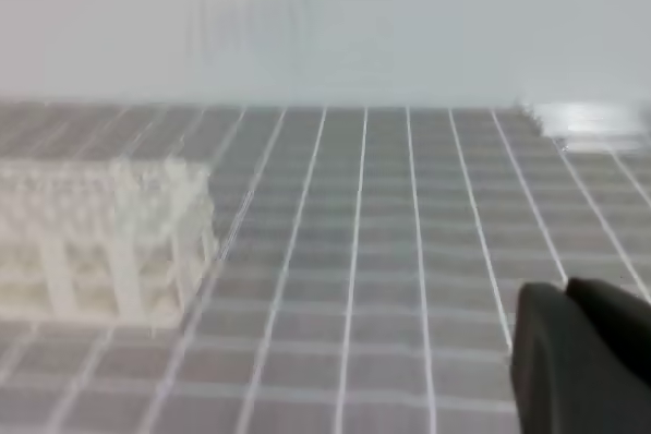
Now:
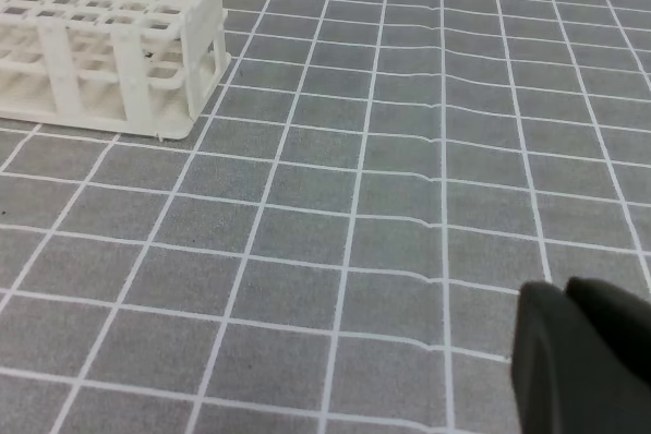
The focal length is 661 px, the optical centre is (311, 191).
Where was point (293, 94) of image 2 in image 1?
[278, 277]
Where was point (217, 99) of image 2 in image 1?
[206, 288]
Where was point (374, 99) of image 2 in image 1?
[356, 276]
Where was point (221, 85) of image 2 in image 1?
[210, 274]
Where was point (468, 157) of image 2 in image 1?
[449, 328]
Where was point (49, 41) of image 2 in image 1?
[47, 253]
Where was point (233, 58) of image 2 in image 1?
[222, 245]
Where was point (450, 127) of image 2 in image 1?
[430, 297]
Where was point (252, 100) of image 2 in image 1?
[240, 286]
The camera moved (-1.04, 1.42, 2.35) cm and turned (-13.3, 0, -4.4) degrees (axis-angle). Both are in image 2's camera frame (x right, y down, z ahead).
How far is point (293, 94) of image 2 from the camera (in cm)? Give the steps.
Same point in image 1: (278, 277)
Lens distortion: small
With the camera's turn undone = (278, 277) rotated by (13.3, 0, 4.4) degrees = (278, 120)
Parallax in y = 120 - 94 = 26 px
Pixels from centre = 120 - 191 = -71 px
Depth = (focal length × move down - pixels from centre × move ahead) / parallax = (661 × 1.42 - (-71) × 2.35) / 26 = (938.62 - (-166.85)) / 26 = 1105.47 / 26 = 42.5 cm
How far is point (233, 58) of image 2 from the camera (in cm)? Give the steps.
Same point in image 1: (222, 245)
Lens distortion: small
With the camera's turn undone = (222, 245) rotated by (13.3, 0, 4.4) degrees = (223, 84)
Parallax in y = 84 - 58 = 26 px
Pixels from centre = 84 - 191 = -107 px
Depth = (focal length × move down - pixels from centre × move ahead) / parallax = (661 × 1.42 - (-107) × 2.35) / 26 = (938.62 - (-251.45)) / 26 = 1190.07 / 26 = 45.8 cm
